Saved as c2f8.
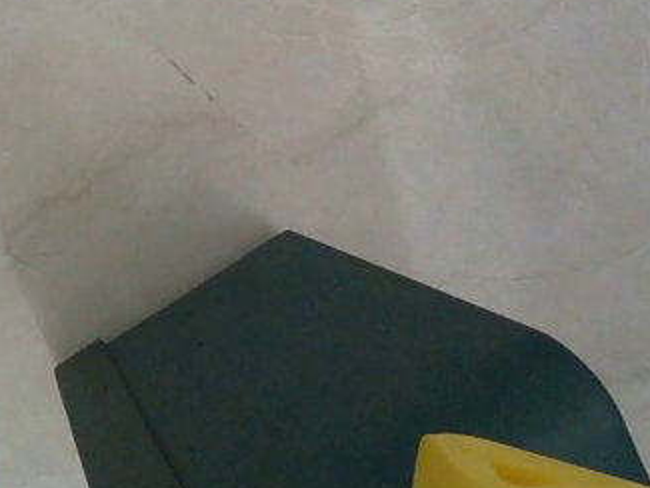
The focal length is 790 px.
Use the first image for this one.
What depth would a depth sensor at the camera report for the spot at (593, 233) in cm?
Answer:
roughly 27.8 centimetres
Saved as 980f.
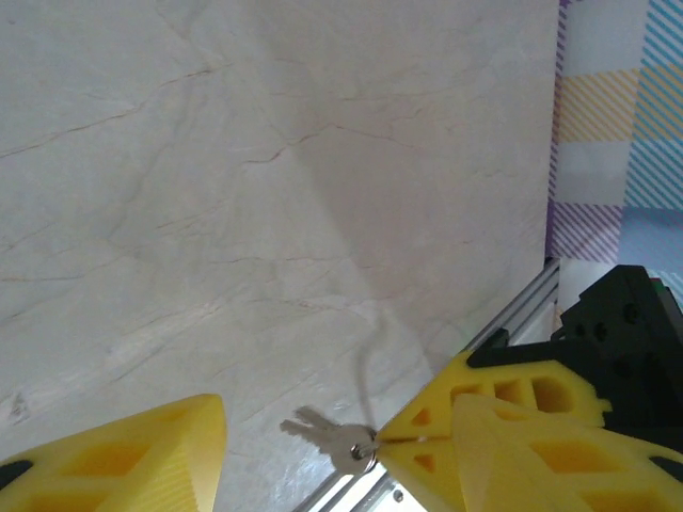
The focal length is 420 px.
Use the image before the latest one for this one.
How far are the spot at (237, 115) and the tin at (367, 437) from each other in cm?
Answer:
roughly 11.6 centimetres
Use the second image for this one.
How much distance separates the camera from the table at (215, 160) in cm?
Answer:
roughly 20.0 centimetres
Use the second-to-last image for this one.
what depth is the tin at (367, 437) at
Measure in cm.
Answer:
roughly 13.3 centimetres
